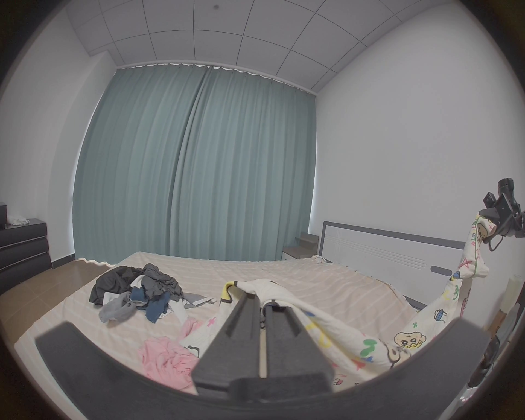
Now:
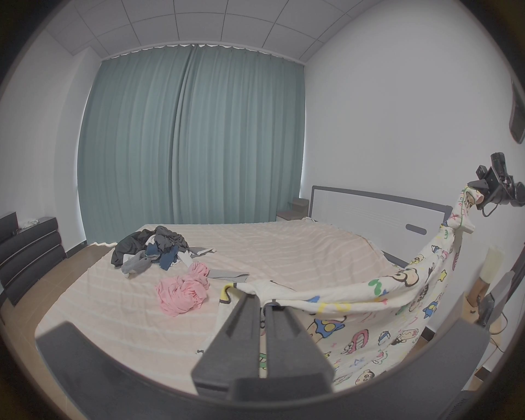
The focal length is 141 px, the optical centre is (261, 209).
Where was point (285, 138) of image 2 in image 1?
[295, 170]
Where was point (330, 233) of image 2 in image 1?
[348, 279]
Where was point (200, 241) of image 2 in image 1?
[197, 284]
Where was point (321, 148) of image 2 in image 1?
[334, 182]
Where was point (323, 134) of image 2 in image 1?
[336, 167]
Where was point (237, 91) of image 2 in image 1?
[249, 117]
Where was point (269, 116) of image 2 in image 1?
[280, 145]
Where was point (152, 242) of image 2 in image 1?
[138, 286]
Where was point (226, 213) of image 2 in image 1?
[228, 246]
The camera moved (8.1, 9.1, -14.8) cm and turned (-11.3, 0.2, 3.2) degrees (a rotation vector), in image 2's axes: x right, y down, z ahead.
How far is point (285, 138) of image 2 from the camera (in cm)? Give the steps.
Same point in image 1: (295, 170)
Lens distortion: too large to triangulate
Estimated depth ≈ 181.7 cm
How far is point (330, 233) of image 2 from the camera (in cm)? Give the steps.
Same point in image 1: (348, 279)
Lens distortion: too large to triangulate
Estimated depth ≈ 107.8 cm
